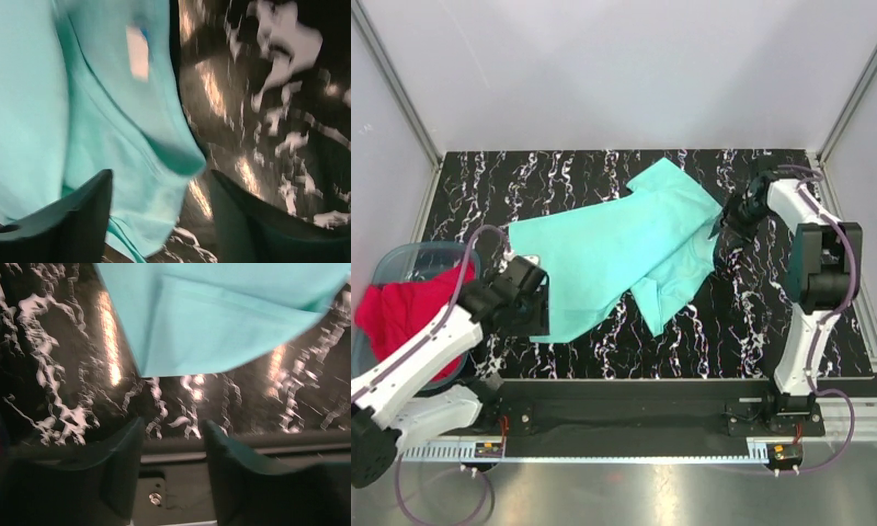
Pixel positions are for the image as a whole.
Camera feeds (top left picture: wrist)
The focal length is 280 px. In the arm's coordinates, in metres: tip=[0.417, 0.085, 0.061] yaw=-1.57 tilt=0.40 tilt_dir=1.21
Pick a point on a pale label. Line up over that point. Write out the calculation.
Pale label: at (137, 51)
Going straight down, the gripper lands at: (190, 118)
Offset right in the picture ≈ -0.034 m
Offset up in the picture ≈ 0.043 m
Picture right, in the arm's axes = (cos(yaw), sin(yaw)) = (cos(-1.57), sin(-1.57)) = (0.001, -1.000)
Picture up, in the arm's axes = (-sin(yaw), cos(yaw)) = (1.000, 0.001)
Move = offset right * picture right + offset up * picture up = -0.034 * (0.001, -1.000) + 0.043 * (1.000, 0.001) = (0.043, 0.034) m
New position = tip + move = (0.417, 0.085) + (0.043, 0.034) = (0.460, 0.119) m
Length of the move = sqrt(0.043^2 + 0.034^2) = 0.055 m
Lined up to begin with (within 0.02 m)? 0.055 >= 0.02, so no
